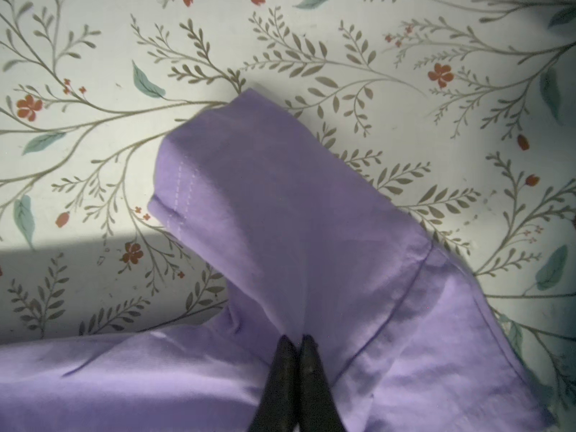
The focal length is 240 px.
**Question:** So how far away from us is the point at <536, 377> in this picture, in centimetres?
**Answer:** Approximately 14.8 cm.

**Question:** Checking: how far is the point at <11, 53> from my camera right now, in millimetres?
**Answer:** Depth: 157 mm.

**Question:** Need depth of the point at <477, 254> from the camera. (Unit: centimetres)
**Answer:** 14.8 cm or so.

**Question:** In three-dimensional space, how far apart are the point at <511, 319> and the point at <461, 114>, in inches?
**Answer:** Approximately 4.9 in.

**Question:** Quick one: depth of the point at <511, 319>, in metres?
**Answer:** Maybe 0.148 m.

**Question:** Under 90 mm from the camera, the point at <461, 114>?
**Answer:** no

